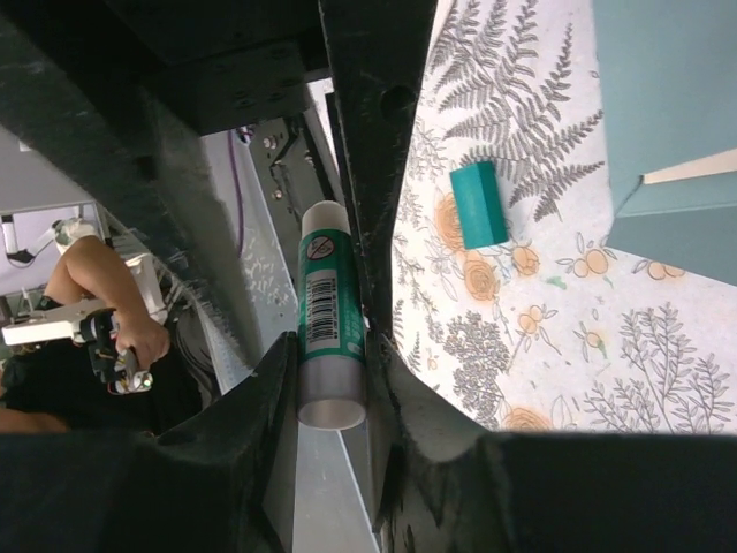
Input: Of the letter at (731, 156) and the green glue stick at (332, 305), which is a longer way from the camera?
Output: letter
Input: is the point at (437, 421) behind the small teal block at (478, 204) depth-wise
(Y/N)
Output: N
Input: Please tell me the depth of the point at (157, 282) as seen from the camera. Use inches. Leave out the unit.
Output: 43.4
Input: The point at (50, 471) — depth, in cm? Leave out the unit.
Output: 3.0
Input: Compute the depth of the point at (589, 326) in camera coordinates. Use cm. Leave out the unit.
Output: 27.4
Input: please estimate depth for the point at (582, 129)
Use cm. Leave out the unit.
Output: 25.4
